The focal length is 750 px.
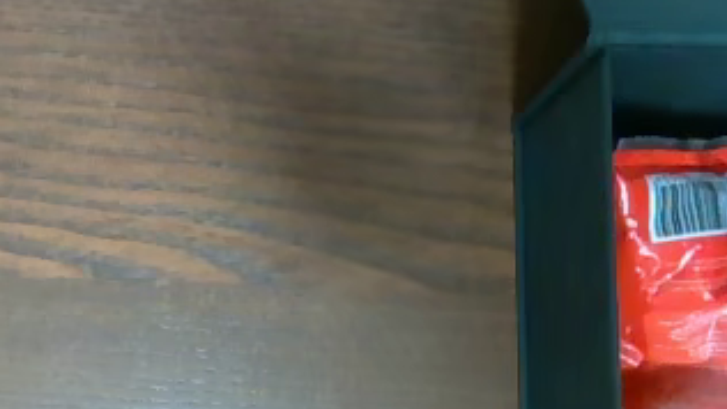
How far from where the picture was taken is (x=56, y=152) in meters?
0.291

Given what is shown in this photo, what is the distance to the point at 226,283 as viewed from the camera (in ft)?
0.948

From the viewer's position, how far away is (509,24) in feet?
1.056

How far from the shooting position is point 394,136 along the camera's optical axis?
307 millimetres

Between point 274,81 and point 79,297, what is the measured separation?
116 mm

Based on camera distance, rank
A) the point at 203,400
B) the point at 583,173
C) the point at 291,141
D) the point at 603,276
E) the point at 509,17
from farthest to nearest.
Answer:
1. the point at 509,17
2. the point at 291,141
3. the point at 203,400
4. the point at 583,173
5. the point at 603,276

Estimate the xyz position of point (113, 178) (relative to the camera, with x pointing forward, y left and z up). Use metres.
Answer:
(0.292, 0.099, 0.010)

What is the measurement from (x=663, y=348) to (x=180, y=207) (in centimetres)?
18.2

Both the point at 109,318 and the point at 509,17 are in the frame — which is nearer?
the point at 109,318

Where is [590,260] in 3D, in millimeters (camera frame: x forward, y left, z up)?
(236, -70, -18)

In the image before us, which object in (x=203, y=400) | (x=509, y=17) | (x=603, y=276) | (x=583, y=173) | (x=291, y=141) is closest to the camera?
(x=603, y=276)

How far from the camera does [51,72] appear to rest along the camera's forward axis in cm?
29.7

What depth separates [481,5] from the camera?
32.2 centimetres

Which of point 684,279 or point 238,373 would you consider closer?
point 684,279

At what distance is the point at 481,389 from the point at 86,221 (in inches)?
6.66

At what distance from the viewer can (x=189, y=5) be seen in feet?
1.012

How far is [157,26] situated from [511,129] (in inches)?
5.87

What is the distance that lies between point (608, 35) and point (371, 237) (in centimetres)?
11.4

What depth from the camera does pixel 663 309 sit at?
246 millimetres

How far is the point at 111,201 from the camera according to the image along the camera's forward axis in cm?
29.0

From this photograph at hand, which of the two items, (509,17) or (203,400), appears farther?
(509,17)

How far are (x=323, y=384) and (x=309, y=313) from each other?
0.093ft

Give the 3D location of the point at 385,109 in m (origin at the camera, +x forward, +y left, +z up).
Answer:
(0.309, -0.008, 0.038)
